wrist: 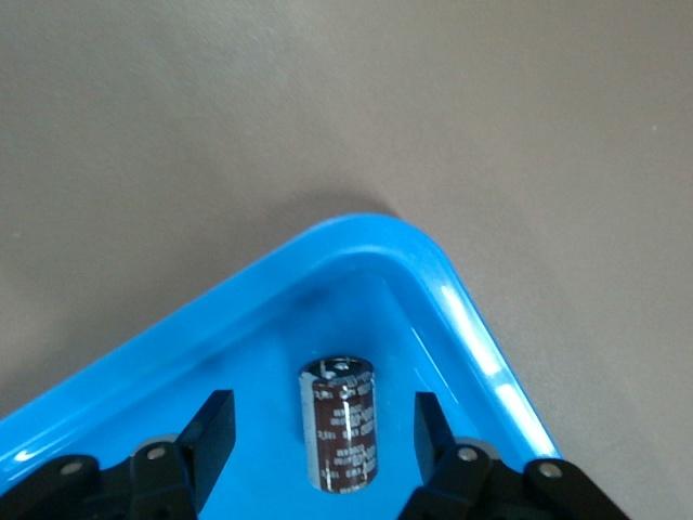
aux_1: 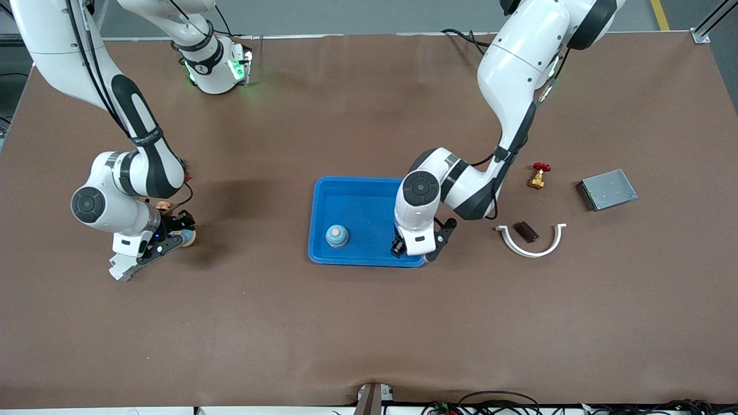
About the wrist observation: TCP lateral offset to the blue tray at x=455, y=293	right by 4.8 centimeters
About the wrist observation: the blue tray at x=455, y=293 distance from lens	14.9 centimeters
